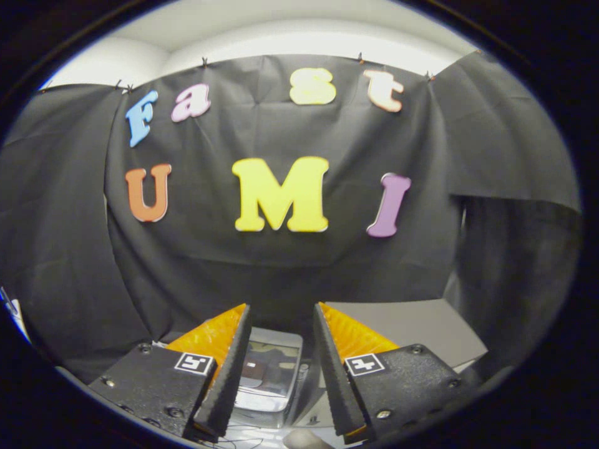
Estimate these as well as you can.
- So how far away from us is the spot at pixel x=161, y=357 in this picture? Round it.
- roughly 0.05 m
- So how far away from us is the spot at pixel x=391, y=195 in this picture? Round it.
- roughly 0.32 m
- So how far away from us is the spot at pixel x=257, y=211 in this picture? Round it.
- roughly 0.33 m
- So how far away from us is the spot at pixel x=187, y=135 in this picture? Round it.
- roughly 0.28 m
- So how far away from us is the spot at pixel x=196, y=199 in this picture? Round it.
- roughly 0.33 m
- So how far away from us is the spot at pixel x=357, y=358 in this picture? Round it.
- roughly 0.07 m
